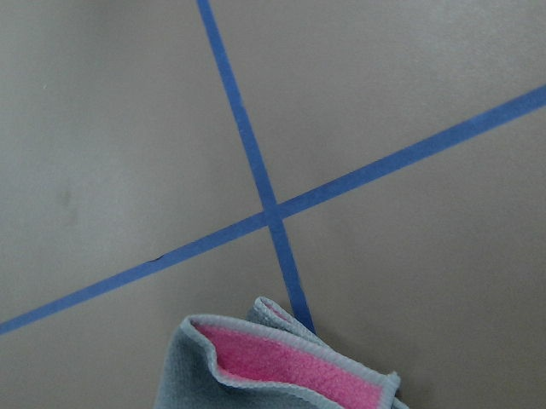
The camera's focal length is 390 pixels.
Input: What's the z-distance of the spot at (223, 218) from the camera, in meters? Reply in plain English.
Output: The z-distance from the camera to the spot at (223, 218) is 0.27 meters.
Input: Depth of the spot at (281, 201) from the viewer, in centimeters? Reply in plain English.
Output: Relative to the camera, the spot at (281, 201) sits at a depth of 25 centimeters.
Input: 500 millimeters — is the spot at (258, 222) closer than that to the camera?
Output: yep
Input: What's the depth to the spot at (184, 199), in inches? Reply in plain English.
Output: From the lens, the spot at (184, 199) is about 11 inches away.
